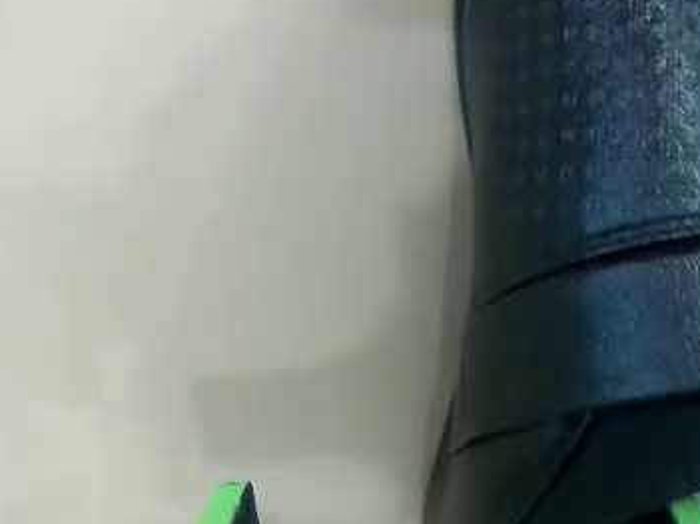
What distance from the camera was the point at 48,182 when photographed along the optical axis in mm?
169

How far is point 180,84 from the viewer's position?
164 mm

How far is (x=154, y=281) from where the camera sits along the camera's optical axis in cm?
18.0

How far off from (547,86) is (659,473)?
0.07 m

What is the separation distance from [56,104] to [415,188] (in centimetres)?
9.0

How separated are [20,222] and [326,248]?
79 millimetres

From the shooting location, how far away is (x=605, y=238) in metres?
0.11

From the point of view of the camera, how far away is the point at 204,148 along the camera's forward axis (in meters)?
0.17

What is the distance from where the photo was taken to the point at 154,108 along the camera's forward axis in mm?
165

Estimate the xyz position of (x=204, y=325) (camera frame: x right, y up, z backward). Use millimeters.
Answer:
(-38, -16, -184)

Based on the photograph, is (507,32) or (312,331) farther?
(312,331)

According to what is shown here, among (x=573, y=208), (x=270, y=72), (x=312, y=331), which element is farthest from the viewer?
(x=312, y=331)

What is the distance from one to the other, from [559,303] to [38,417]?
0.15m

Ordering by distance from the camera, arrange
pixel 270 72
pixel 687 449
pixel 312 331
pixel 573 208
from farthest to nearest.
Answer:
pixel 312 331, pixel 270 72, pixel 573 208, pixel 687 449

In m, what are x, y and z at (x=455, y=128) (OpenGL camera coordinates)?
(0.025, 0.032, -0.170)

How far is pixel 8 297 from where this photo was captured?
17.8 cm

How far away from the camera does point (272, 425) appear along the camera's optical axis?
0.20m

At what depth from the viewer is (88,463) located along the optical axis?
19.7 centimetres

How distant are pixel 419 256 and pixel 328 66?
0.171ft

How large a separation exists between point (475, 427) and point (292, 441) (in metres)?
0.08

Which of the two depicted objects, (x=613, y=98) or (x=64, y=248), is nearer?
(x=613, y=98)

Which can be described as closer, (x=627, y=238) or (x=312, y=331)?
(x=627, y=238)

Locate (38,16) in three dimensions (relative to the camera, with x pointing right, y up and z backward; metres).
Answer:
(-0.075, 0.058, -0.156)
